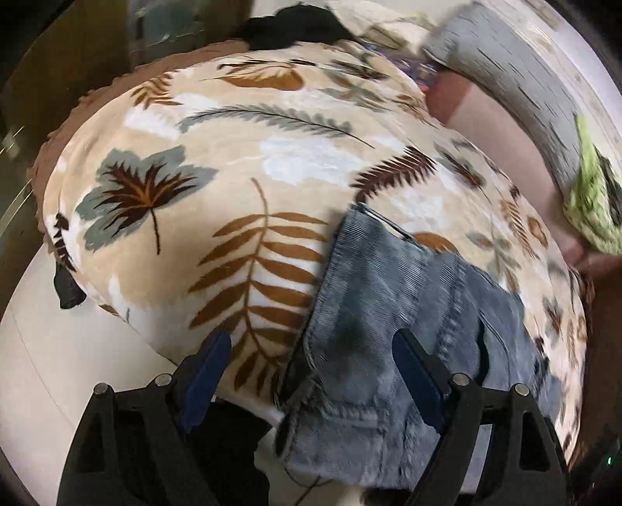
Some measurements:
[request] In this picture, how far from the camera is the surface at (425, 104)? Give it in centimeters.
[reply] approx. 49 centimeters
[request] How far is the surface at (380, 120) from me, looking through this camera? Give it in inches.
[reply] approx. 13 inches
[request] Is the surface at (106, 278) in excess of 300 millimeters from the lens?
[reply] no
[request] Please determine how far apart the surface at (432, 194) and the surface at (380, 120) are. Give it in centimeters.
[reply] approx. 16 centimeters
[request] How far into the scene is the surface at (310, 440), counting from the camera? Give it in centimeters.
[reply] approx. 9 centimeters
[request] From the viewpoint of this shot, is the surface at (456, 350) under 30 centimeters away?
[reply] yes
